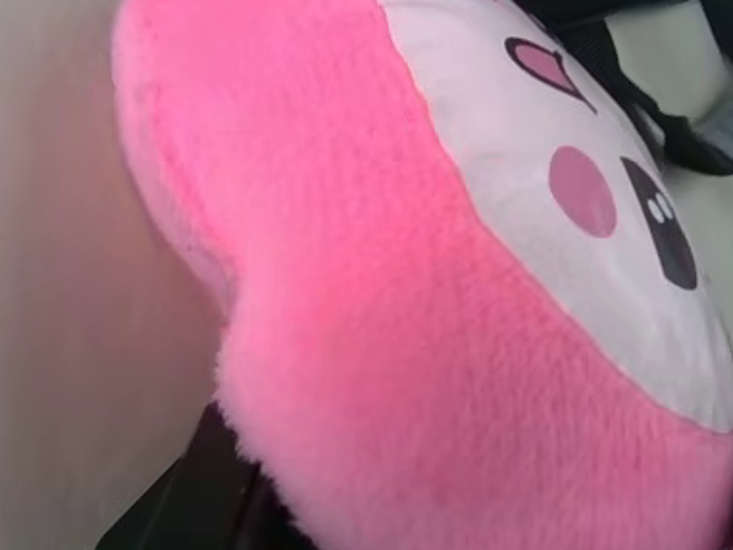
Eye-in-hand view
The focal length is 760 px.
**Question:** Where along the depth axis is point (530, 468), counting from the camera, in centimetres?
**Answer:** 5.9 centimetres

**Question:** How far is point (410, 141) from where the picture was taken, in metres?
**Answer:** 0.069 metres

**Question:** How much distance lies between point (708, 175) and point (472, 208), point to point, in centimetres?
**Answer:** 20.2 centimetres

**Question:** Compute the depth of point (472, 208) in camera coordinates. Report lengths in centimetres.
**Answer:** 6.5 centimetres

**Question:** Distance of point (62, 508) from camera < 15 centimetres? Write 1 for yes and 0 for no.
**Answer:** 1

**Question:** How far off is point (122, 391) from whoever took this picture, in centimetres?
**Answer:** 10.0 centimetres

